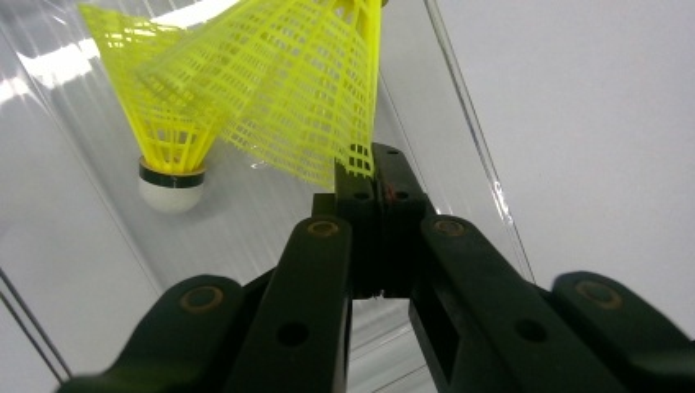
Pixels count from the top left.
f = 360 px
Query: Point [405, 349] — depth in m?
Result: 0.214 meters
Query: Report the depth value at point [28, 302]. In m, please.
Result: 0.173 meters
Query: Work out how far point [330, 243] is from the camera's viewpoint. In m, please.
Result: 0.074 meters
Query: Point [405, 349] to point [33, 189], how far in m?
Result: 0.212 meters
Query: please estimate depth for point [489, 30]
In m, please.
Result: 0.195 meters
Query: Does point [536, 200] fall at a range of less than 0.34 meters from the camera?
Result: yes
